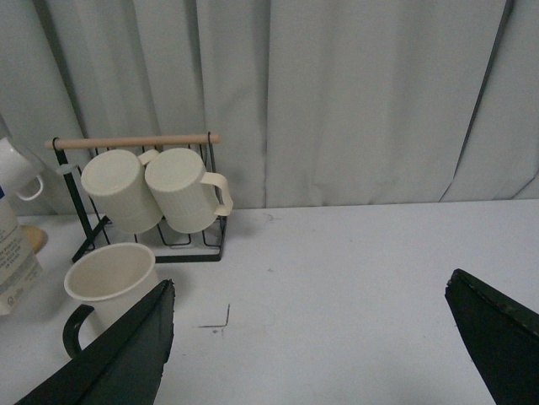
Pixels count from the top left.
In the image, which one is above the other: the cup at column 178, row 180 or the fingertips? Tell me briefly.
The cup at column 178, row 180 appears above the fingertips in the image.

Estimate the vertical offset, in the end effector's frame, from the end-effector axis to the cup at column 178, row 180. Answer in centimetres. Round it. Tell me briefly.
Go 11 centimeters down.

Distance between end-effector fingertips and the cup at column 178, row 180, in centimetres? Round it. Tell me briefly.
34 centimeters from the fingertips.

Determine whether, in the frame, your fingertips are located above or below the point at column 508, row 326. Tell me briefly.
The fingertips appear above the point at column 508, row 326 in the frame.

